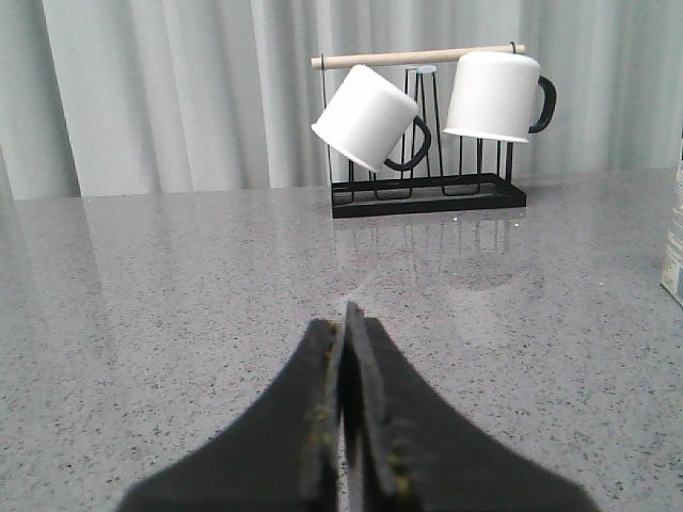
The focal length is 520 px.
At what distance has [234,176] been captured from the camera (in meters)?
0.761

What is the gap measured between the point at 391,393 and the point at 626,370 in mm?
266

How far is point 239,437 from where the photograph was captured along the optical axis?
0.067 metres

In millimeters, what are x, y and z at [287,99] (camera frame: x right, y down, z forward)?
(-75, -186, 725)

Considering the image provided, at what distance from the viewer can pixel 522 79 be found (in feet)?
1.745

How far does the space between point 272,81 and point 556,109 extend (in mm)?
394

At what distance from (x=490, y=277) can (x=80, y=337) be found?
306mm

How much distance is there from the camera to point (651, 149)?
0.756 m

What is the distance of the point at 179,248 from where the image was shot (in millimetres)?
531

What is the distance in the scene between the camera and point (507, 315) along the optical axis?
0.362 m

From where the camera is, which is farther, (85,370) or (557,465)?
(85,370)

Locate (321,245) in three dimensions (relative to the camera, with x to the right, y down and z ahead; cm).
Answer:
(-2.0, 1.1, 51.4)

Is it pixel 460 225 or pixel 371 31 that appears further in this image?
pixel 371 31

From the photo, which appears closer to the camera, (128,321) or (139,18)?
(128,321)

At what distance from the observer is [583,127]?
0.743 meters

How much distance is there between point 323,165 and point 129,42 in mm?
303

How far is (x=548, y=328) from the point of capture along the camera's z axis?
0.343 m
